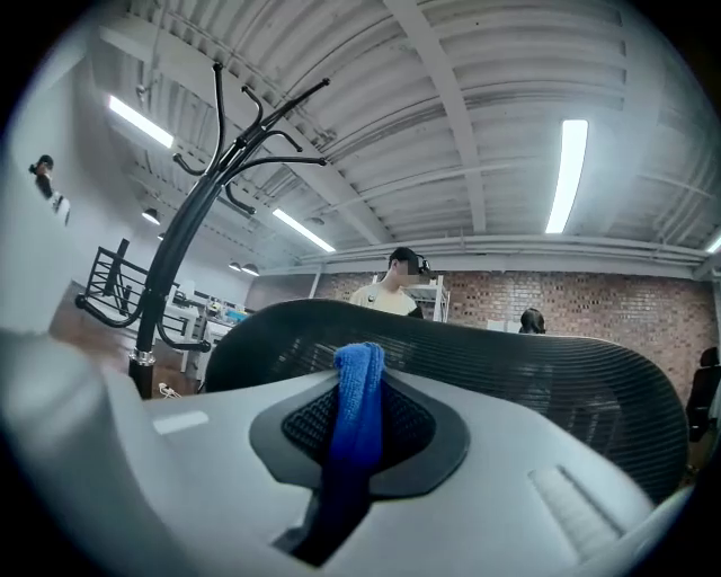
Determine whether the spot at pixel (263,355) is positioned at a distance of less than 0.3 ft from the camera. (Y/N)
N
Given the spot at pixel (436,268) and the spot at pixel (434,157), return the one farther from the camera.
spot at pixel (436,268)
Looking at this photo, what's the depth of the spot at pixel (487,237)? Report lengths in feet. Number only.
6.3
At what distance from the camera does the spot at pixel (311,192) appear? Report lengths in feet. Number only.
8.1
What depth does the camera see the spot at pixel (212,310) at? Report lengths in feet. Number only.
6.8
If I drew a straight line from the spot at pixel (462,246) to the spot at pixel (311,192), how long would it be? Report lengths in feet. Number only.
8.0
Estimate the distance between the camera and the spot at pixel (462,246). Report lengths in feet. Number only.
7.2
